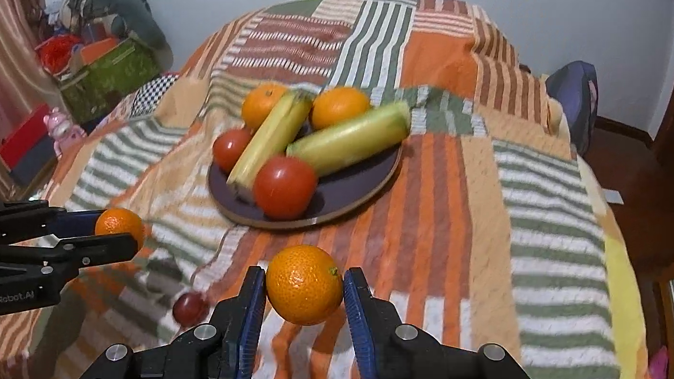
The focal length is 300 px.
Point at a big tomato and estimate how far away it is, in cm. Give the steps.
Position in the image: (285, 182)
Edge pixels: (270, 217), (296, 158)
Apparent size = √((296 − 270)² + (217 − 158)²) = 64 px
Actual size ≈ 4.8 cm
Distance = focal length × actual size ÷ apparent size = 300 × 4.8 ÷ 64 = 22.5 cm
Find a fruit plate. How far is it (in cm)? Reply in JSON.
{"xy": [343, 191], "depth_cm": 23.8}
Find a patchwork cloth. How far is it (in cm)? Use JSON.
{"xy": [493, 236], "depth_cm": 18.6}
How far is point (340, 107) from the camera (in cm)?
26.5
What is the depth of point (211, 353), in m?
0.069
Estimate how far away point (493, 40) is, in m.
0.387
